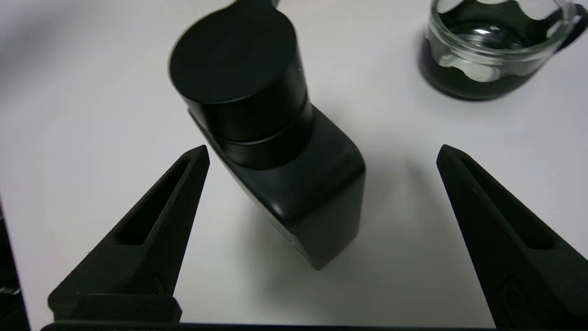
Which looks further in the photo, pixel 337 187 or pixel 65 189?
pixel 65 189

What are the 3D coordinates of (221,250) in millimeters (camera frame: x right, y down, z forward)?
(-48, 52, 191)

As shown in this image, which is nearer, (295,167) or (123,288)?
(123,288)

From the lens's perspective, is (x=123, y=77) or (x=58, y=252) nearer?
(x=58, y=252)

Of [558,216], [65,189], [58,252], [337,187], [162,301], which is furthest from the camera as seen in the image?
[65,189]

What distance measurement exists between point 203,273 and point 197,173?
0.312ft

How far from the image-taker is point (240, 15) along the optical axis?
0.252 ft

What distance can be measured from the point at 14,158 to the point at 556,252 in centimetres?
34.6

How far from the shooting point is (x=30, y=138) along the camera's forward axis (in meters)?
0.26

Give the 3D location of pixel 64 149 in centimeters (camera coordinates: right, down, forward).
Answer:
(-19.2, -1.6, 24.6)

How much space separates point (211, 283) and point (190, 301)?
1.6 centimetres

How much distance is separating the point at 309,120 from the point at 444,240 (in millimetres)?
139

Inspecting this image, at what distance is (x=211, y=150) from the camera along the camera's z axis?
230mm

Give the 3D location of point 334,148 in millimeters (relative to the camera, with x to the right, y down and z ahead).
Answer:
(12, -7, 94)

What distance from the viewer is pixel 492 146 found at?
0.672ft

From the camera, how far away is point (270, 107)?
0.230 ft

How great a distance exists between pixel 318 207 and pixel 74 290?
0.06m

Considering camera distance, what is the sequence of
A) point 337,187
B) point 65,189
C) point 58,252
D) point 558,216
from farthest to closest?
point 65,189
point 58,252
point 558,216
point 337,187

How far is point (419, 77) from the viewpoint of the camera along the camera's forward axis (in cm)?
24.1

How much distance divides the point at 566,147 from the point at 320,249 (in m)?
0.19

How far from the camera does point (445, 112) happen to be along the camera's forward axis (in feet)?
0.73

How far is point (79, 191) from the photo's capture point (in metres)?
0.22

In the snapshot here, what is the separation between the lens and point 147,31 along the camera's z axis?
1.028 ft
